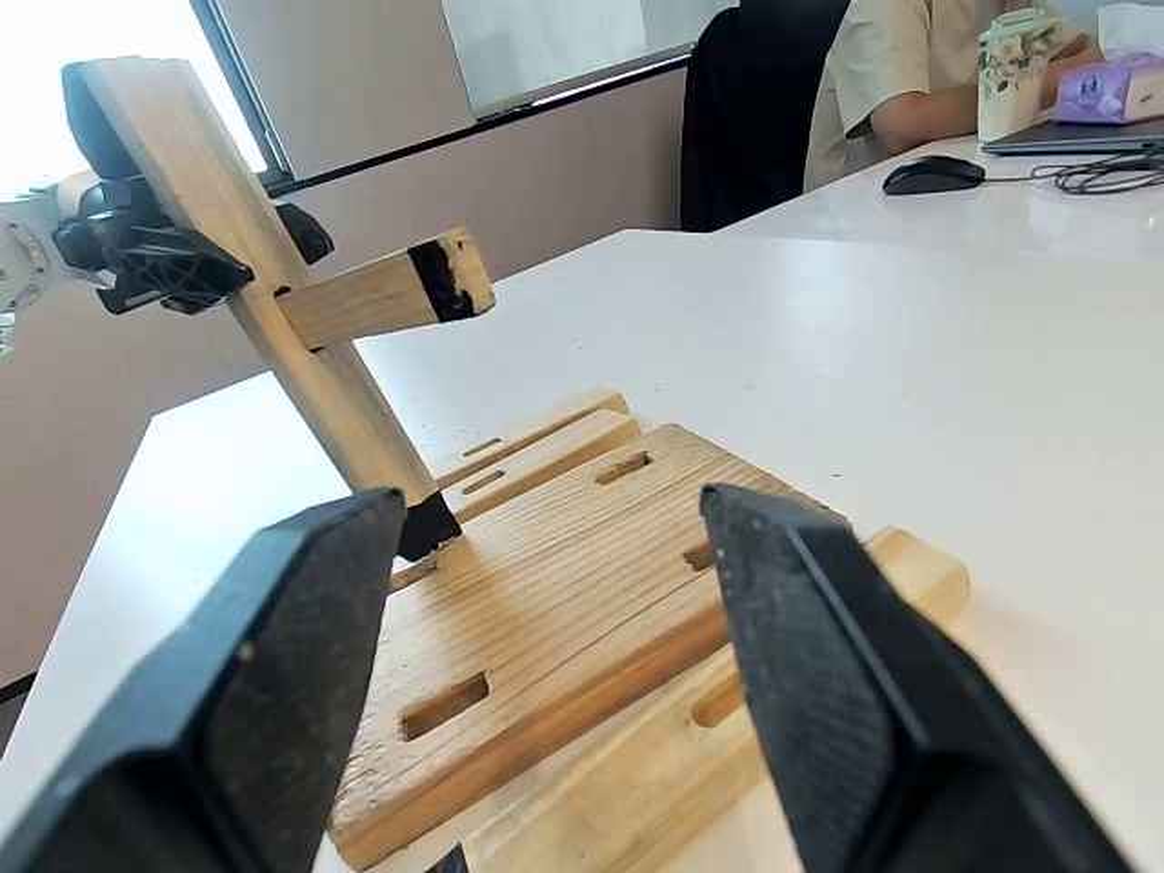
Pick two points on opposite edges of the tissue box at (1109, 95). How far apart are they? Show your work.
Actual size: about 6.8 cm
Edges: (1109, 62), (1109, 122)
Size in pixels = 122 - 62 = 60 px
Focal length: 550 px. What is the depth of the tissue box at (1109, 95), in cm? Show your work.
Depth = focal length * actual size / size in pixels = 550 * 6.8 / 60 = 62.3 cm
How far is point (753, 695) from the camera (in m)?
0.083
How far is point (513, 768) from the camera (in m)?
0.185
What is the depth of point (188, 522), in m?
0.445
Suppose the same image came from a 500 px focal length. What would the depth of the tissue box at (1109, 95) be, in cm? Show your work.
Depth = focal length * actual size / size in pixels = 500 * 6.8 / 60 = 56.7 cm
